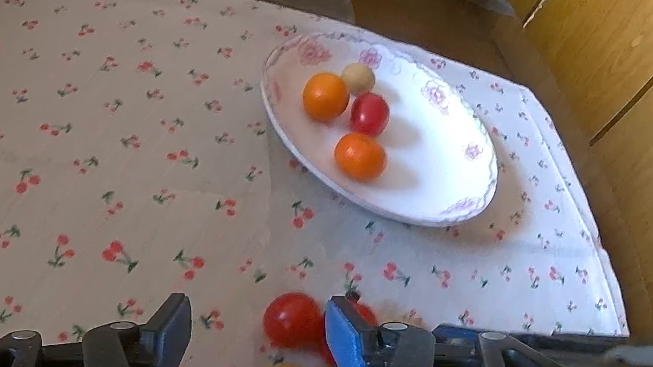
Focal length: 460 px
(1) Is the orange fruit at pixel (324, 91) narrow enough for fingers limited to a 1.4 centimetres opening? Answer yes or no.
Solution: no
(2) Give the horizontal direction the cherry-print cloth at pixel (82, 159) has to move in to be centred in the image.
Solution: right
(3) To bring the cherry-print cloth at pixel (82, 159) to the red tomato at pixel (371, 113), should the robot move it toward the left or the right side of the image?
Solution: right
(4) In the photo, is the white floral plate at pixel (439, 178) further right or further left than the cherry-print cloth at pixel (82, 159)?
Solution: right
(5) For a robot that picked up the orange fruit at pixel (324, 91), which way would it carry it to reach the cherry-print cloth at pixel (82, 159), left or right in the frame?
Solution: left
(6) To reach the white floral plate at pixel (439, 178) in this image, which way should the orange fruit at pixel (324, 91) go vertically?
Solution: down
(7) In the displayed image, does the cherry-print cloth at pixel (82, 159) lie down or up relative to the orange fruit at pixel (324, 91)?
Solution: down
